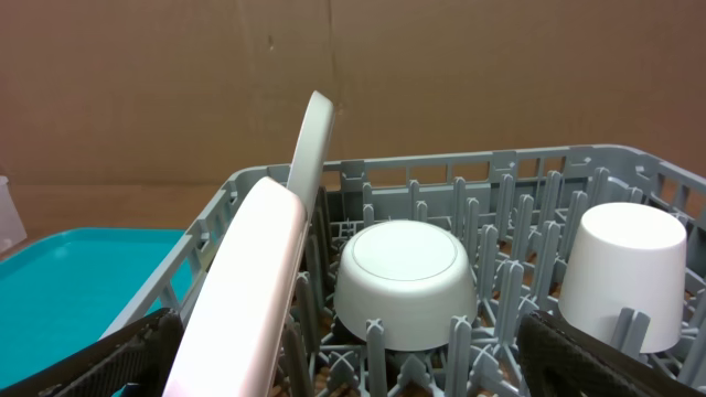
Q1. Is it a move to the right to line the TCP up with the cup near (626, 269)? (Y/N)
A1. Y.

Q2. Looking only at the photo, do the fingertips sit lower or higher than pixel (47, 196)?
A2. Lower.

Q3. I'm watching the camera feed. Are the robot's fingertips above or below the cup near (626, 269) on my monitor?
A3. Below.

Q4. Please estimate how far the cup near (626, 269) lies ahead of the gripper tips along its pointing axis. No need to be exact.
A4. Approximately 5 inches.

